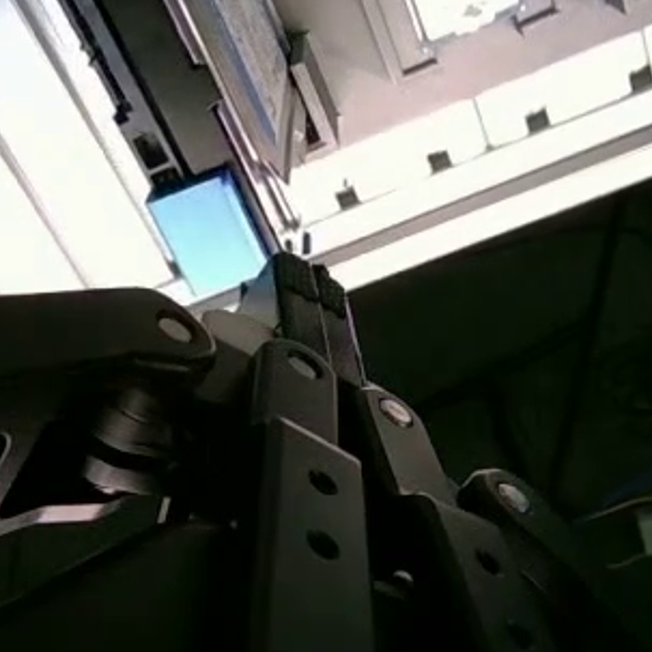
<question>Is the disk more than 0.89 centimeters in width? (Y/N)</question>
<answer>Y</answer>
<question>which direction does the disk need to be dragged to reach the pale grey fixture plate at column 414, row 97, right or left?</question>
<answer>right</answer>
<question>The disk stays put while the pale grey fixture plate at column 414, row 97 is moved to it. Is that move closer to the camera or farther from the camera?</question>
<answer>closer</answer>
